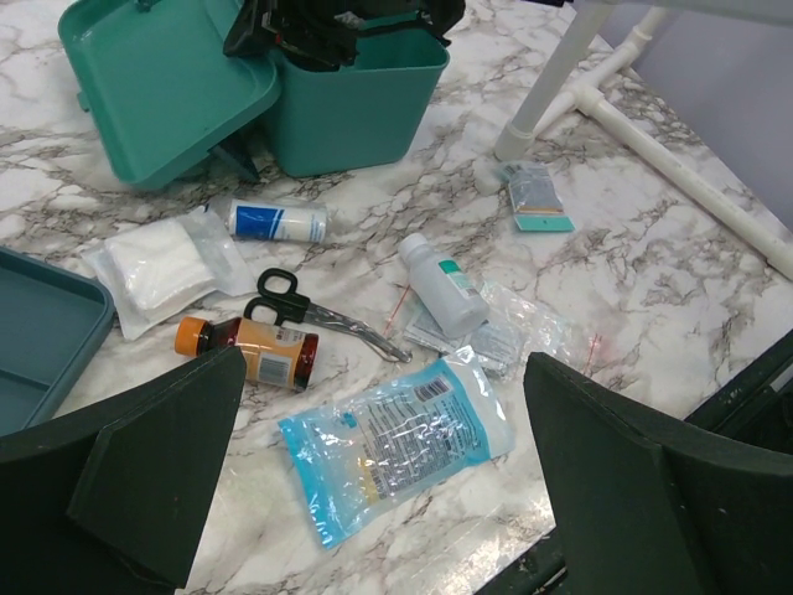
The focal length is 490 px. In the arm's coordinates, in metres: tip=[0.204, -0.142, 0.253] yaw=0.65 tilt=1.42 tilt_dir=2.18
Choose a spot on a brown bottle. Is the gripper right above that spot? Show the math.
Brown bottle: at (279, 353)
Spot straight below the gripper: (308, 493)
Gap right in the image: about -0.032 m
Gap up in the image: about 0.088 m
Image right, in the arm's axes = (cos(yaw), sin(yaw)) = (cos(0.65), sin(0.65)) = (0.796, 0.605)
Image up, in the arm's axes = (-sin(yaw), cos(yaw)) = (-0.605, 0.796)
Move = gap right * image right + gap up * image up = -0.032 * (0.796, 0.605) + 0.088 * (-0.605, 0.796) = (-0.079, 0.051) m
Goal = tip + move = (0.204, -0.142) + (-0.079, 0.051) = (0.125, -0.091) m
Length of the move = sqrt((-0.079)^2 + 0.051^2) = 0.094 m
Lined up (within 0.02 m)? 0.094 >= 0.02, so no
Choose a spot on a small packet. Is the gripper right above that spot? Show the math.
Small packet: at (367, 451)
Spot straight below the gripper: (308, 493)
Gap right in the image: about 0.041 m
Gap up in the image: about 0.031 m
Image right, in the arm's axes = (cos(yaw), sin(yaw)) = (cos(0.65), sin(0.65)) = (0.796, 0.605)
Image up, in the arm's axes = (-sin(yaw), cos(yaw)) = (-0.605, 0.796)
Move = gap right * image right + gap up * image up = 0.041 * (0.796, 0.605) + 0.031 * (-0.605, 0.796) = (0.014, 0.049) m
Goal = tip + move = (0.204, -0.142) + (0.014, 0.049) = (0.218, -0.093) m
Length of the move = sqrt(0.014^2 + 0.049^2) = 0.051 m
Lined up (within 0.02 m)? 0.051 >= 0.02, so no
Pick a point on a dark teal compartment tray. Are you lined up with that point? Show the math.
Dark teal compartment tray: at (56, 312)
Spot straight below the gripper: (308, 493)
Gap right in the image: about -0.200 m
Gap up in the image: about 0.119 m
Image right, in the arm's axes = (cos(yaw), sin(yaw)) = (cos(0.65), sin(0.65)) = (0.796, 0.605)
Image up, in the arm's axes = (-sin(yaw), cos(yaw)) = (-0.605, 0.796)
Move = gap right * image right + gap up * image up = -0.200 * (0.796, 0.605) + 0.119 * (-0.605, 0.796) = (-0.231, -0.026) m
Goal = tip + move = (0.204, -0.142) + (-0.231, -0.026) = (-0.027, -0.168) m
Length of the move = sqrt((-0.231)^2 + (-0.026)^2) = 0.232 m
Lined up (within 0.02 m)? 0.232 >= 0.02, so no
